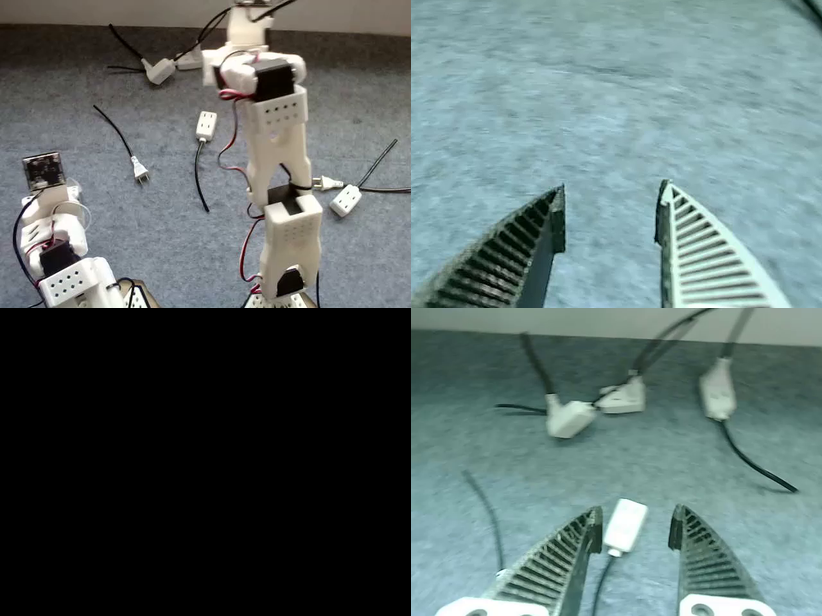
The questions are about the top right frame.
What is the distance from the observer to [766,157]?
19.2 cm

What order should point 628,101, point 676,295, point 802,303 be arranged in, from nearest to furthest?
point 676,295 < point 802,303 < point 628,101

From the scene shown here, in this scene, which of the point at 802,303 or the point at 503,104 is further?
the point at 503,104

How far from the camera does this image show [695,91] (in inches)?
8.42

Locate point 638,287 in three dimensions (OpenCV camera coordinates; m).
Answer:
(0.009, 0.055, 0.178)

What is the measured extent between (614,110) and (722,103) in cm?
5.4

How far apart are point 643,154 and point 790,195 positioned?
66 millimetres

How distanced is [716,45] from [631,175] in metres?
0.09

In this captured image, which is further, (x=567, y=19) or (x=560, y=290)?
(x=567, y=19)

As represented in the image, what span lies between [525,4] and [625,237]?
0.559 feet

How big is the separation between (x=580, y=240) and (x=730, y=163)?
0.250ft

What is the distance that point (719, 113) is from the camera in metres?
0.21

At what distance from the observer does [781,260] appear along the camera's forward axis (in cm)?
17.3

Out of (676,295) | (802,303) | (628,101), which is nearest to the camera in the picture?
(676,295)

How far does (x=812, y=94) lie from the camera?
0.20 meters

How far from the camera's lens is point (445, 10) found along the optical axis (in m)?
0.28

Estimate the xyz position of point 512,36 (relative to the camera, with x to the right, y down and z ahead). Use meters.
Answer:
(-0.066, -0.074, 0.256)

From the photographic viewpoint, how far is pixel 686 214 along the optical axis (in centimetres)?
11.7

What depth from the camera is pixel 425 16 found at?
28.2 cm

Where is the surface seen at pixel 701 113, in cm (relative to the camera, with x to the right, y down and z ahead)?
(4.2, -2.0, 20.8)

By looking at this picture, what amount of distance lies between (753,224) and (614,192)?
6.1 cm

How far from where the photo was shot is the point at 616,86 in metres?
0.22
